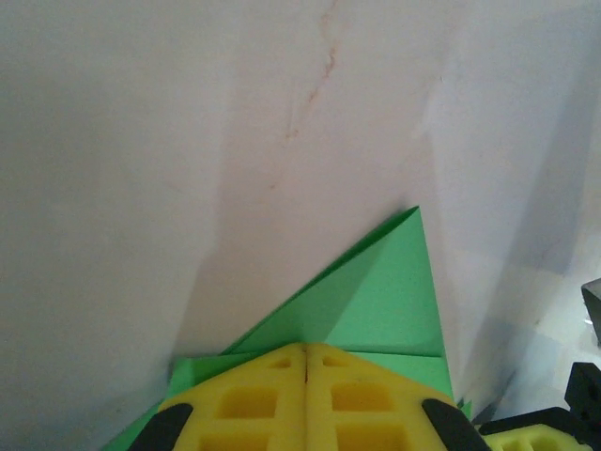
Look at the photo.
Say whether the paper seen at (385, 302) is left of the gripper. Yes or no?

No

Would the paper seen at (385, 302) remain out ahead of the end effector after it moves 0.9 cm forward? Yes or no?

Yes

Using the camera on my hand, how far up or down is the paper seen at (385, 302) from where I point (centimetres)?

Roughly 0.4 cm up.

